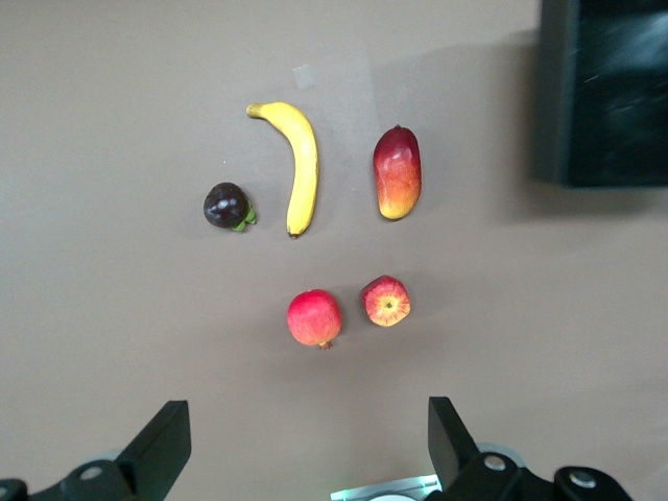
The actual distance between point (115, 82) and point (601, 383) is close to 85.3 cm.
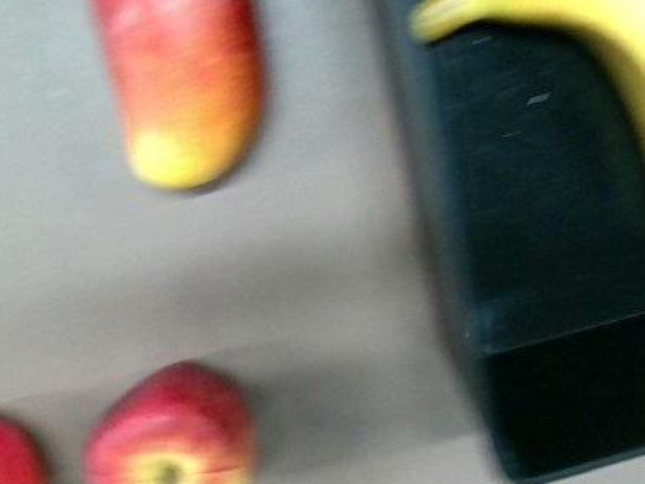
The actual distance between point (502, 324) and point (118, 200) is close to 19.5 cm.
